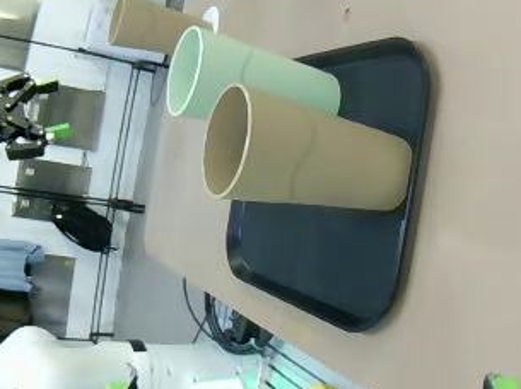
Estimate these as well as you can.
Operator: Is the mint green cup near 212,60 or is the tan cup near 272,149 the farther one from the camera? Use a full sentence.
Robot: Ranking the mint green cup near 212,60 and the tan cup near 272,149 by depth, the farther comes out as the mint green cup.
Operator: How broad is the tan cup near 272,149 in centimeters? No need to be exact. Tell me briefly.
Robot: The tan cup near 272,149 is approximately 7 cm in width.
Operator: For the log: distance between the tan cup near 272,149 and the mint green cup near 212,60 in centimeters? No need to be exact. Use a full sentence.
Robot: The straight-line distance between the tan cup near 272,149 and the mint green cup near 212,60 is 15 cm.
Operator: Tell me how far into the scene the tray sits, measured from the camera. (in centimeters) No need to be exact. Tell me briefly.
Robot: The camera depth at the tray is 60 cm.
